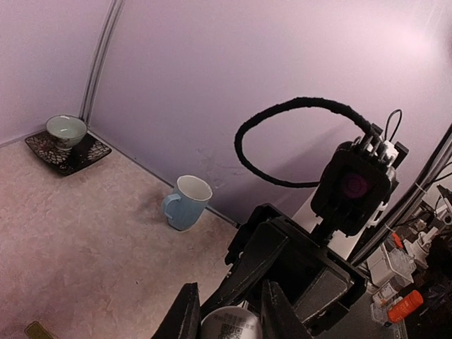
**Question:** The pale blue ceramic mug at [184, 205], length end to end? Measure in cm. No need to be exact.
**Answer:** 12 centimeters.

